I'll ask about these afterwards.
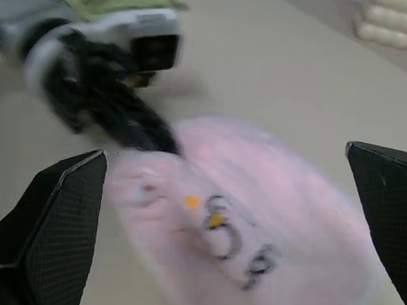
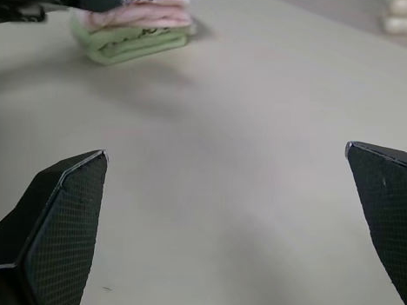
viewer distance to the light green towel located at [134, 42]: 0.453 meters
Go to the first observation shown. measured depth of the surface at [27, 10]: 0.223 meters
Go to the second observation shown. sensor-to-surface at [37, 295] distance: 0.059 meters
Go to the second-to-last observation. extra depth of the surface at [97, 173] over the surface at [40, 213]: 0.031 meters
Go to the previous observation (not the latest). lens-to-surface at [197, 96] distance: 0.334 meters
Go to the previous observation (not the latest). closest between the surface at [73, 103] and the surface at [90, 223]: the surface at [90, 223]
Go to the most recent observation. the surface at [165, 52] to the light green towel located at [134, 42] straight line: 0.048 meters
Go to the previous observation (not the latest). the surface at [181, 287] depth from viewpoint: 0.187 meters
